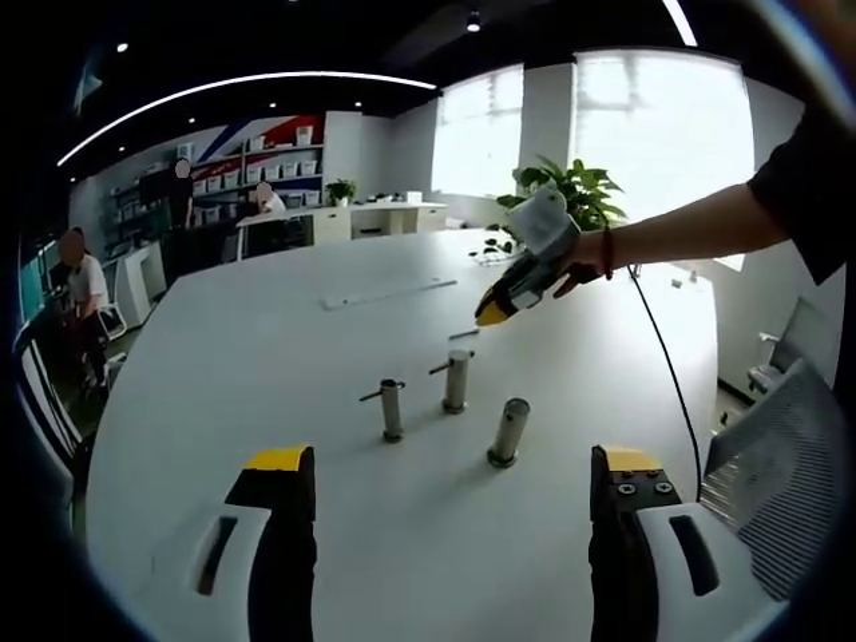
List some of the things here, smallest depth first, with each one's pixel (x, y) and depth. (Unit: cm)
white reception desk: [452, 478]; 21.0 cm
metal cylinder: [389, 388]; 21.3 cm
metal cylinder: [502, 454]; 21.8 cm
metal cylinder: [454, 401]; 27.6 cm
green potted plant: [585, 190]; 73.1 cm
green potted plant: [341, 191]; 301.3 cm
white storage bin: [253, 174]; 361.4 cm
white storage bin: [302, 134]; 386.4 cm
white storage bin: [310, 198]; 445.2 cm

